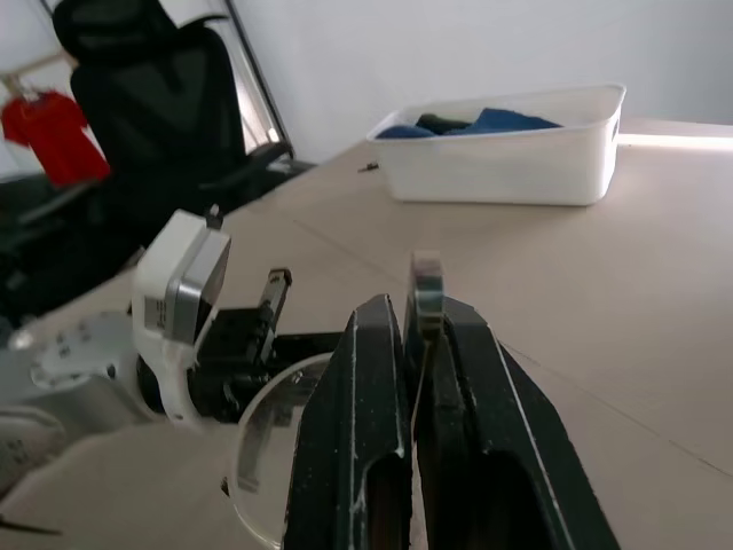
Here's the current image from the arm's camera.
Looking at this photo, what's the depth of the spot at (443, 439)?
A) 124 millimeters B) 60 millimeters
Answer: B
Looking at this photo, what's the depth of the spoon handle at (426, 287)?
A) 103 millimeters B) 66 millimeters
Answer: B
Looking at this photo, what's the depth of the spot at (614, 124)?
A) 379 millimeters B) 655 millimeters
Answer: A
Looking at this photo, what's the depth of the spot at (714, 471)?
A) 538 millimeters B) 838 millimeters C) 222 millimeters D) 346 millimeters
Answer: C
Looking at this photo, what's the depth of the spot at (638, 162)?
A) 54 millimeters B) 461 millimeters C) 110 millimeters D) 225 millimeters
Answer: B
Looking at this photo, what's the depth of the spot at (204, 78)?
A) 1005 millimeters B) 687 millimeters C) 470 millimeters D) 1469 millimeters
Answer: A
